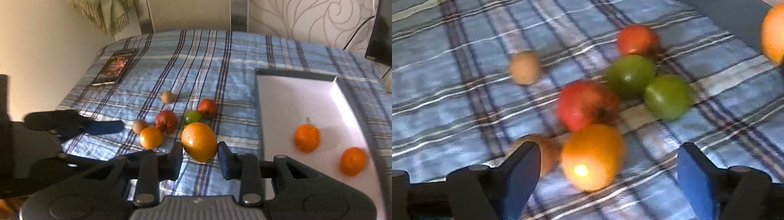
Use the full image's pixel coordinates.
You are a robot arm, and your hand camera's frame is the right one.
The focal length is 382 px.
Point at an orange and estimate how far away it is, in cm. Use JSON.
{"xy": [593, 155], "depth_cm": 18.5}
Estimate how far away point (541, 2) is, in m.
0.344
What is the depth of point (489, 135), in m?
0.226
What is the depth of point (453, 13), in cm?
33.8
